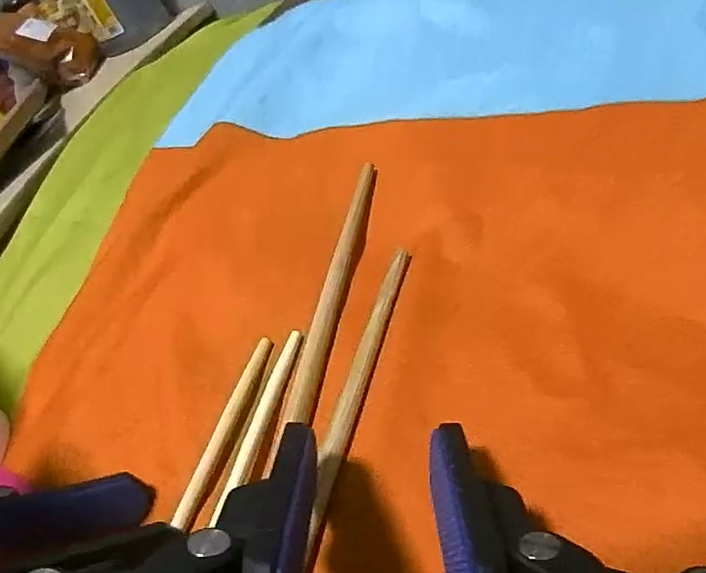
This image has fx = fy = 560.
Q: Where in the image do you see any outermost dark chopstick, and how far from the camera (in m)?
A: (367, 361), 0.159 m
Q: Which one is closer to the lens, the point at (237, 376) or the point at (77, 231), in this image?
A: the point at (237, 376)
